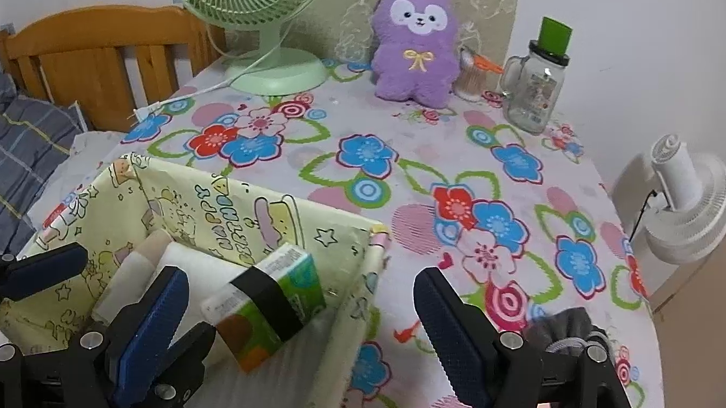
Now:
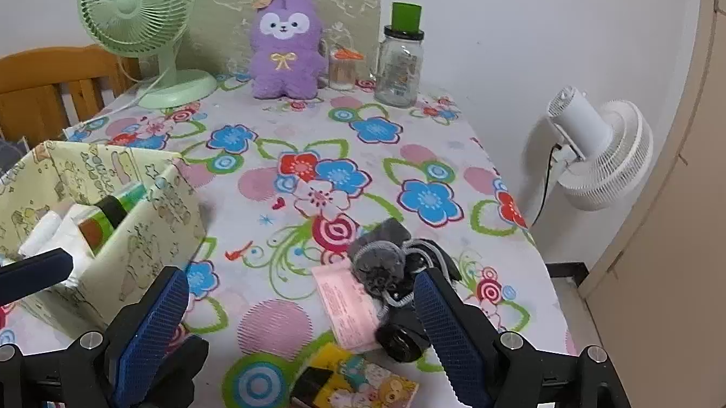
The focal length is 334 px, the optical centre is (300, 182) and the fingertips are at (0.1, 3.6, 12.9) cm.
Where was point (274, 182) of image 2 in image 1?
[433, 228]
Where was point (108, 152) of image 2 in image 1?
[249, 196]
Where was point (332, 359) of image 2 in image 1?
out of view
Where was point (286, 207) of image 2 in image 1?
[455, 267]
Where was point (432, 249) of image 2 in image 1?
[605, 341]
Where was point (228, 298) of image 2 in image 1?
[404, 396]
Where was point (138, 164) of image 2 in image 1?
[303, 224]
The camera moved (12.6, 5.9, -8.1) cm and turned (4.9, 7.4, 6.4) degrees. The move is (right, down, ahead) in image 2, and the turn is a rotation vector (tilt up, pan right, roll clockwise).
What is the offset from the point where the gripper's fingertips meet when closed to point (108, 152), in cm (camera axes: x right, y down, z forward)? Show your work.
In image 1: (249, 196)
Lens distortion: too large to triangulate
Estimated depth ≈ 27.6 cm
Right of the camera ≈ -18.0 cm
Down from the camera ≈ -2.8 cm
Offset = (right, down, depth) − fingertips = (-18.0, -2.8, 27.6) − (0.1, 3.6, 12.9) = (-18.1, -6.4, 14.7) cm
Would the fingertips close on that exact spot? no
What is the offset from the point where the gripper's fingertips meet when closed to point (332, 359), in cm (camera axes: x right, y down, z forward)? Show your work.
In image 1: out of view, so can't triangulate
Estimated depth ≈ 20.1 cm
Right of the camera ≈ 2.2 cm
Down from the camera ≈ 11.8 cm
Offset = (right, down, depth) − fingertips = (2.2, 11.8, 20.1) − (0.1, 3.6, 12.9) = (2.1, 8.2, 7.2) cm
Would the fingertips close on that exact spot? no
